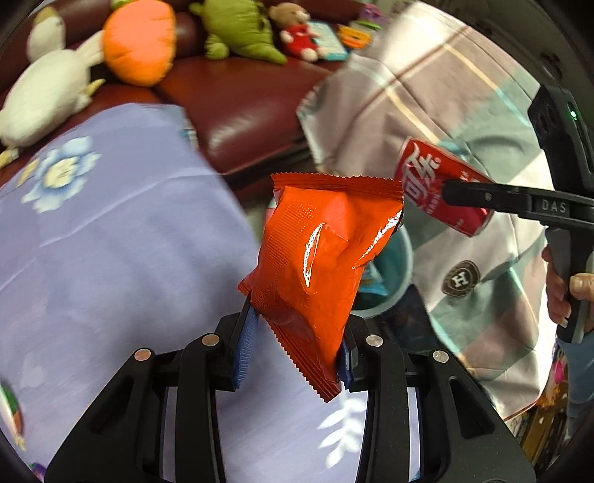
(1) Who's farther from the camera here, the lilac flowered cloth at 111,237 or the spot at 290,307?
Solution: lilac flowered cloth at 111,237
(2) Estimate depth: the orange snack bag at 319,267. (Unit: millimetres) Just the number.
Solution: 82
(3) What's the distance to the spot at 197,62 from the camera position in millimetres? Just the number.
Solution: 515
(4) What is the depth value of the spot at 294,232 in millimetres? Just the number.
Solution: 87
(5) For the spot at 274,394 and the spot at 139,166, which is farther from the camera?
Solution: spot at 139,166
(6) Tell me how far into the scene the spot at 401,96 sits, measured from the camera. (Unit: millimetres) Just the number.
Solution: 317
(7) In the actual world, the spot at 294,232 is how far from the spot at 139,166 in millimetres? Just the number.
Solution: 233
